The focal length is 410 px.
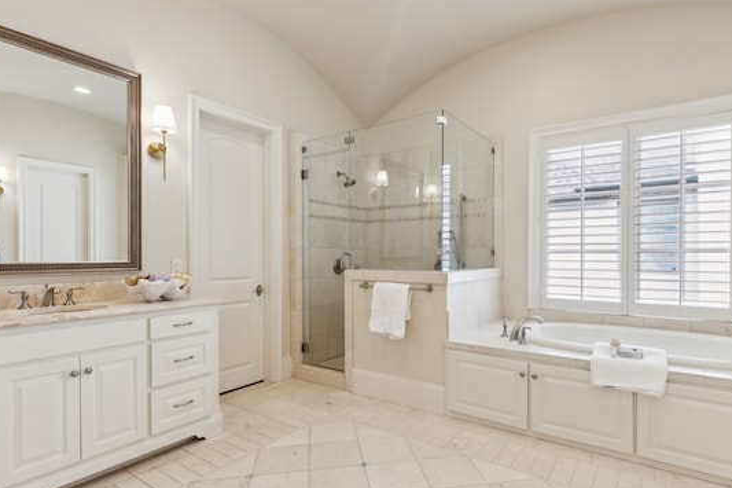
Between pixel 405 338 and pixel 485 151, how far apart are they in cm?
183

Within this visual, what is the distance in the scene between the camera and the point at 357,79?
13.2 feet

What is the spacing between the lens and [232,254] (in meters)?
3.37

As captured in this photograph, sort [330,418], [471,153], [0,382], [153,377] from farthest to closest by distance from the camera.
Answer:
[471,153] > [330,418] > [153,377] > [0,382]

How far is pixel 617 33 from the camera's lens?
315cm

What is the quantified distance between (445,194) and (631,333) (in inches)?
67.8

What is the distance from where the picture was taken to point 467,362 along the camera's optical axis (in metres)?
2.70

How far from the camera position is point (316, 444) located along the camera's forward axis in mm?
2391

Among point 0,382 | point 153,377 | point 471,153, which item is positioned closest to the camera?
point 0,382

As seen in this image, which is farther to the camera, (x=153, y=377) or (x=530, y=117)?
(x=530, y=117)

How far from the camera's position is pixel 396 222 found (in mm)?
3484

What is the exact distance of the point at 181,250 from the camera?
2920mm

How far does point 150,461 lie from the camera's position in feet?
7.35

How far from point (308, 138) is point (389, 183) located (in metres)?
0.94

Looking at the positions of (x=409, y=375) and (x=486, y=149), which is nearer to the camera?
(x=409, y=375)

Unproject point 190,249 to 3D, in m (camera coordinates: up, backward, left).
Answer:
(-0.04, -2.96, 1.25)

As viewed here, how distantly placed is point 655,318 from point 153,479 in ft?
11.2

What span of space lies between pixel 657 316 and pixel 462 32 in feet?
9.02

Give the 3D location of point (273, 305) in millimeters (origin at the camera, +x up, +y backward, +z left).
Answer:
(-547, -3578, 802)

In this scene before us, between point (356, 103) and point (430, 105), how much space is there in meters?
0.79

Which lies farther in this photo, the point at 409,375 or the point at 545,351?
the point at 409,375

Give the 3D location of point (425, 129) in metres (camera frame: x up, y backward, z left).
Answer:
(0.92, -3.32, -0.48)

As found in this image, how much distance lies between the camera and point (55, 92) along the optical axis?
2.38m
